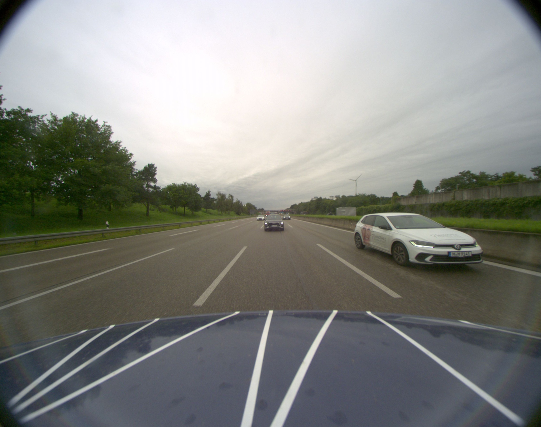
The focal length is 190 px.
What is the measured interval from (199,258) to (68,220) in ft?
88.1

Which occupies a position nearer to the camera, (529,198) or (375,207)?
(529,198)

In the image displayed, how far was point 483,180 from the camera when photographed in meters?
49.1

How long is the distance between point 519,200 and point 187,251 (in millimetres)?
43451

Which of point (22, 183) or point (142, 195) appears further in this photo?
point (142, 195)

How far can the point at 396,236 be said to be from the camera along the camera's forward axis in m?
7.30

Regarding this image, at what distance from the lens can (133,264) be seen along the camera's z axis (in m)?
6.94

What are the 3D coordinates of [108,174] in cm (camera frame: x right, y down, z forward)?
(-2017, -513, 2353)

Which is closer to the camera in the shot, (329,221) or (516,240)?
(516,240)

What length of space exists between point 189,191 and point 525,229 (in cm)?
5566

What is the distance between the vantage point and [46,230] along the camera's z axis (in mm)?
18529

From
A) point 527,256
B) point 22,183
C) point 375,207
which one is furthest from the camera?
point 375,207

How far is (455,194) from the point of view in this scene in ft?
123

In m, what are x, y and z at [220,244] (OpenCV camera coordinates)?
(-3.00, 1.67, 11.09)

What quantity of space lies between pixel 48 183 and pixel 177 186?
1216 inches

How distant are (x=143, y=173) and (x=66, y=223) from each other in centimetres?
1644

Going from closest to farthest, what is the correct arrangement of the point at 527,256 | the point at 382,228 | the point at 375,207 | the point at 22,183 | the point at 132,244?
the point at 527,256 → the point at 382,228 → the point at 132,244 → the point at 22,183 → the point at 375,207

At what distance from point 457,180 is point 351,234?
68.3 meters

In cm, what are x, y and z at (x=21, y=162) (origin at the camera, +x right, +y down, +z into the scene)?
(-1898, -402, 1440)

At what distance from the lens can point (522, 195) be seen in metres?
27.4

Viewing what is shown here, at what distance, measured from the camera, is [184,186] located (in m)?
53.5

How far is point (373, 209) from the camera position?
66.3 metres

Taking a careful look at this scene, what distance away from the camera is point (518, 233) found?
17.4ft
